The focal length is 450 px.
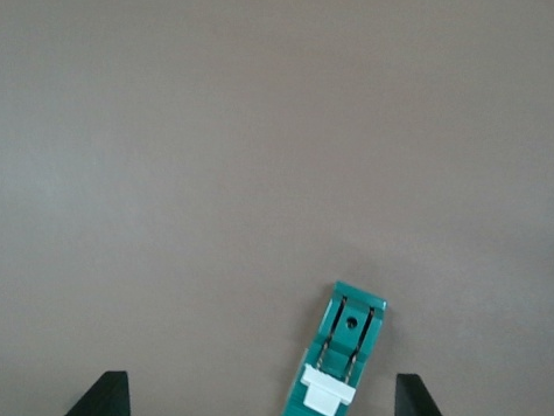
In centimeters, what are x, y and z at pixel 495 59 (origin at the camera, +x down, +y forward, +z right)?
(-14.4, 43.6, 21.2)

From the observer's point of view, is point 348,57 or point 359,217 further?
point 348,57

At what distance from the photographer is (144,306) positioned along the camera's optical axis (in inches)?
15.10

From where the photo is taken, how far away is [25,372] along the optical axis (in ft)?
1.22

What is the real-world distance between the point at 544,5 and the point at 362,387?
0.41 m

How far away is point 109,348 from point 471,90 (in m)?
0.40

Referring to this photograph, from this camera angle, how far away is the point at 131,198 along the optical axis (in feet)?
1.36

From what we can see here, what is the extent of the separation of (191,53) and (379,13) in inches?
7.57

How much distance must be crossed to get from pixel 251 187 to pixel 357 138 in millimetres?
108

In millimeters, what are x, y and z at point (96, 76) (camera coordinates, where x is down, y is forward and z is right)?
(-129, 455, -178)

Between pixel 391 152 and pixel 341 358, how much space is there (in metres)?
0.19

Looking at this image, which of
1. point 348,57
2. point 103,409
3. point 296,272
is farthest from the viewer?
point 348,57

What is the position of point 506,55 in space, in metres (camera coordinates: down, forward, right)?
(-0.148, 0.437, 0.224)

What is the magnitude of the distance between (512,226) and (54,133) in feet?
1.41

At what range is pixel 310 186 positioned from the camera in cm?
40.8

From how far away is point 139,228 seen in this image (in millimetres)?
405

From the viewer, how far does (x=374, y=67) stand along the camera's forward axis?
17.34 inches

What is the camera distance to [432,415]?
0.12 meters

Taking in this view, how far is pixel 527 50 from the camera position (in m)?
0.44

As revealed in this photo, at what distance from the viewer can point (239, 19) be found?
0.47 meters

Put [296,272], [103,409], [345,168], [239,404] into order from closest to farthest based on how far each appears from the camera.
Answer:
[103,409]
[239,404]
[296,272]
[345,168]

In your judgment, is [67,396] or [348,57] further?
[348,57]

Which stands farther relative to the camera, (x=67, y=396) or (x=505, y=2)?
(x=505, y=2)
